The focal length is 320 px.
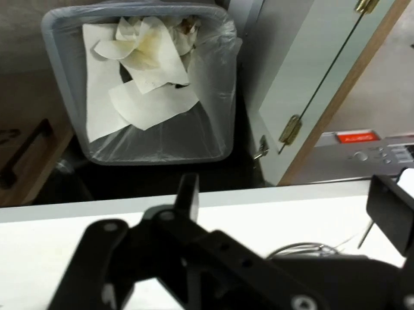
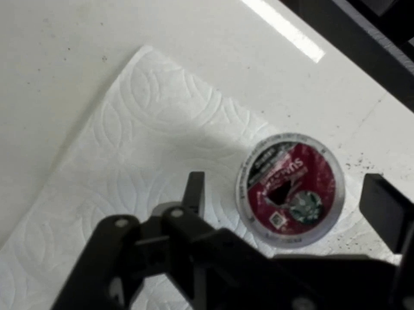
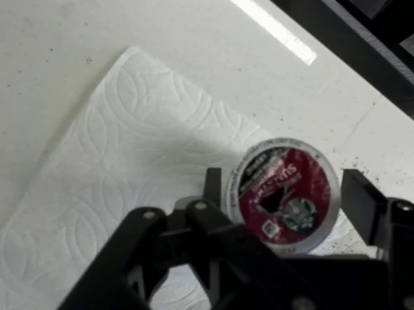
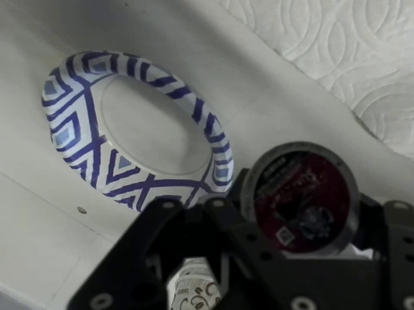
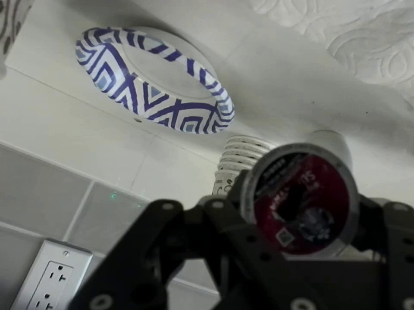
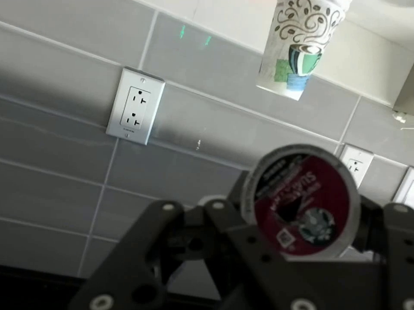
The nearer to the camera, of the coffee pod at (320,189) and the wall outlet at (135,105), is the coffee pod.
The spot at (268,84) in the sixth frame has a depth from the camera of 40cm.
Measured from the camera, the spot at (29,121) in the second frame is 19cm away.
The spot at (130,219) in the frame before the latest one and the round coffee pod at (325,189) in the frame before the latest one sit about 42cm from each other.
